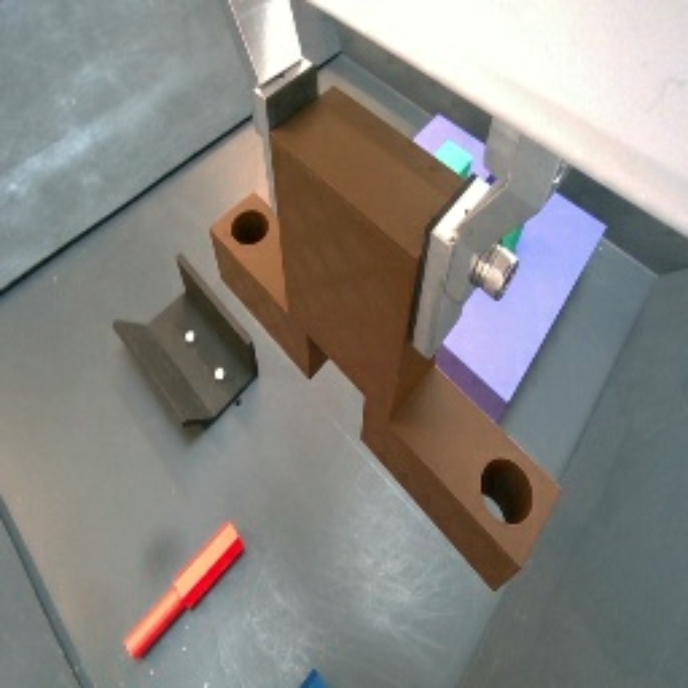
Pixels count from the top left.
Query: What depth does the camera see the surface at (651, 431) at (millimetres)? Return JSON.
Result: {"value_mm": 364}
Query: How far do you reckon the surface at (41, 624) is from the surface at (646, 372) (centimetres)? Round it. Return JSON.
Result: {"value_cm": 56}
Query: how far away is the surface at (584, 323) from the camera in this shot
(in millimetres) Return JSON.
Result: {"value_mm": 477}
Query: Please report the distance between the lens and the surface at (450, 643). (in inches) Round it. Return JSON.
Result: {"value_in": 13}
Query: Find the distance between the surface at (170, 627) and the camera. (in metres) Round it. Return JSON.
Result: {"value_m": 0.34}
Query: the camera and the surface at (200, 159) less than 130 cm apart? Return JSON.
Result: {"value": true}
